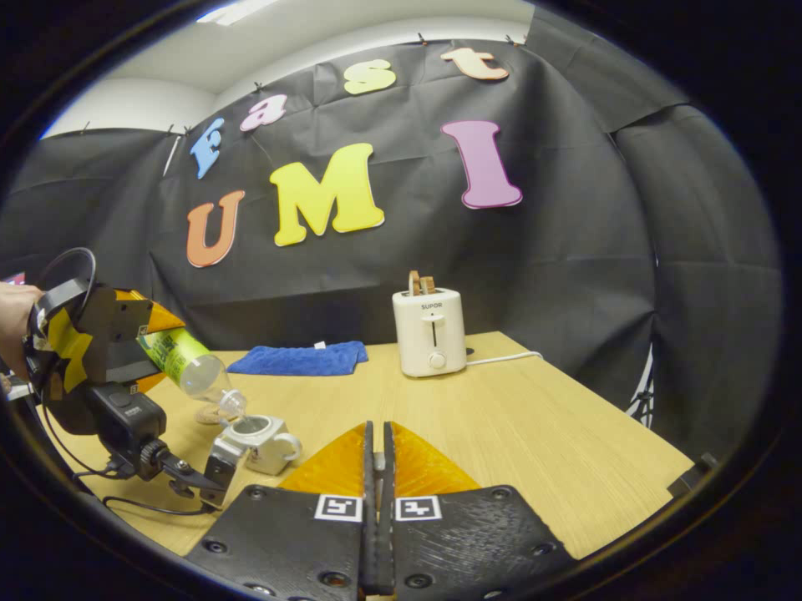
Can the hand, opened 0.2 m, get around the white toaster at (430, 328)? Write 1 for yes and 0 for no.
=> 1
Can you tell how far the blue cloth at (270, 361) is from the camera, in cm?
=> 60.8 cm.
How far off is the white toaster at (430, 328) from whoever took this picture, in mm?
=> 452 mm.
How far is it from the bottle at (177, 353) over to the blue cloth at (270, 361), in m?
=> 0.441 m.
